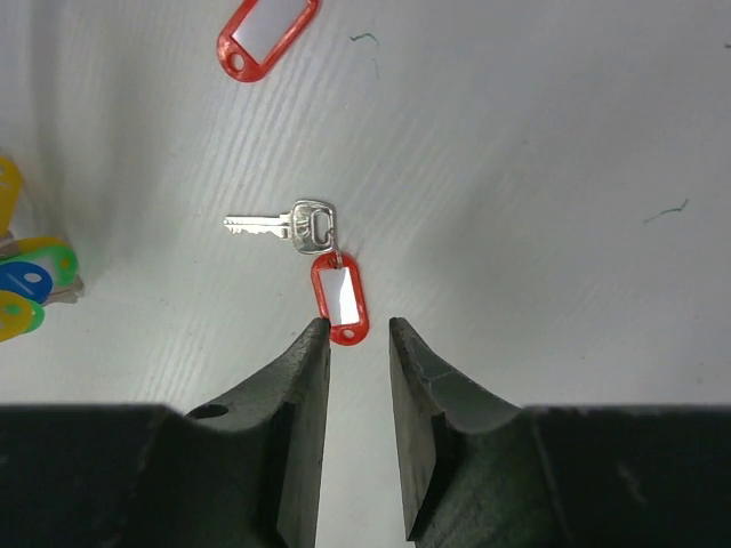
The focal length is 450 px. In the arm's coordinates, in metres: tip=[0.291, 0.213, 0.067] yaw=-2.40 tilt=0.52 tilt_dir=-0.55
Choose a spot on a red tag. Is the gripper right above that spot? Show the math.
Red tag: pixel (263, 23)
Going straight down, the gripper lands at: (380, 265)
Gap right in the picture ≈ -0.046 m
Gap up in the picture ≈ 0.098 m
Picture right, in the arm's axes = (cos(yaw), sin(yaw)) = (cos(-2.40), sin(-2.40)) = (-0.737, -0.675)
Picture up, in the arm's axes = (-sin(yaw), cos(yaw)) = (0.675, -0.737)
Move = gap right × picture right + gap up × picture up = -0.046 × (-0.737, -0.675) + 0.098 × (0.675, -0.737) = (0.100, -0.041) m
Goal = tip + move = (0.291, 0.213) + (0.100, -0.041) = (0.391, 0.172) m
Distance to move = √(0.100² + (-0.041)²) = 0.108 m
Lined up (within 0.02 m)? 0.108 ≥ 0.02, so no
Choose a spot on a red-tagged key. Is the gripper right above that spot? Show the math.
Red-tagged key: pixel (338, 290)
Going straight down, the gripper lands at: (380, 265)
Gap right in the picture ≈ -0.019 m
Gap up in the picture ≈ -0.014 m
Picture right, in the arm's axes = (cos(yaw), sin(yaw)) = (cos(-2.40), sin(-2.40)) = (-0.737, -0.675)
Picture up, in the arm's axes = (-sin(yaw), cos(yaw)) = (0.675, -0.737)
Move = gap right × picture right + gap up × picture up = -0.019 × (-0.737, -0.675) + (-0.014) × (0.675, -0.737) = (0.005, 0.023) m
Goal = tip + move = (0.291, 0.213) + (0.005, 0.023) = (0.296, 0.236) m
Distance to move = √(0.005² + 0.023²) = 0.024 m
Lined up (within 0.02 m)? 0.024 ≥ 0.02, so no
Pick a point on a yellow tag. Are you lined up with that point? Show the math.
Yellow tag: pixel (16, 311)
Going straight down, the gripper lands at: (380, 265)
Gap right in the picture ≈ -0.133 m
Gap up in the picture ≈ -0.004 m
Picture right, in the arm's axes = (cos(yaw), sin(yaw)) = (cos(-2.40), sin(-2.40)) = (-0.737, -0.675)
Picture up, in the arm's axes = (-sin(yaw), cos(yaw)) = (0.675, -0.737)
Move = gap right × picture right + gap up × picture up = -0.133 × (-0.737, -0.675) + (-0.004) × (0.675, -0.737) = (0.095, 0.093) m
Goal = tip + move = (0.291, 0.213) + (0.095, 0.093) = (0.386, 0.306) m
Distance to move = √(0.095² + 0.093²) = 0.133 m
Lined up (within 0.02 m)? 0.133 ≥ 0.02, so no
